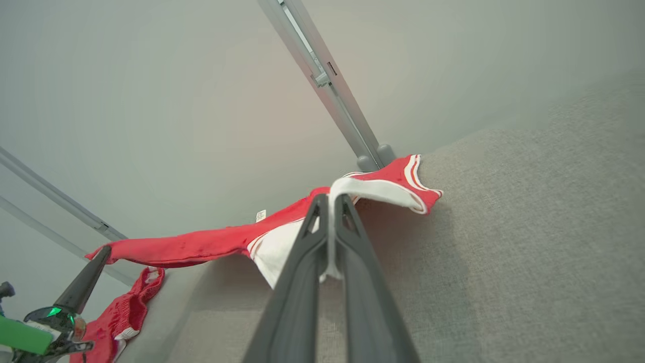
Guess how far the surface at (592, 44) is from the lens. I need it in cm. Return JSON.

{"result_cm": 48.1}

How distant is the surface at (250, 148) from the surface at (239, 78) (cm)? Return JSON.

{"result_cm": 18.5}

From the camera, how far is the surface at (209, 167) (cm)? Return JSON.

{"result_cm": 71.7}

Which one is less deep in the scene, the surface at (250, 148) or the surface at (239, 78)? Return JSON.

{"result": "surface at (239, 78)"}

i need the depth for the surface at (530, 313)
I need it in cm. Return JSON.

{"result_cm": 16.1}

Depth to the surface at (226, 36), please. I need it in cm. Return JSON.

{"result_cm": 51.6}

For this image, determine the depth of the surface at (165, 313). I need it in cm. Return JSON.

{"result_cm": 42.4}

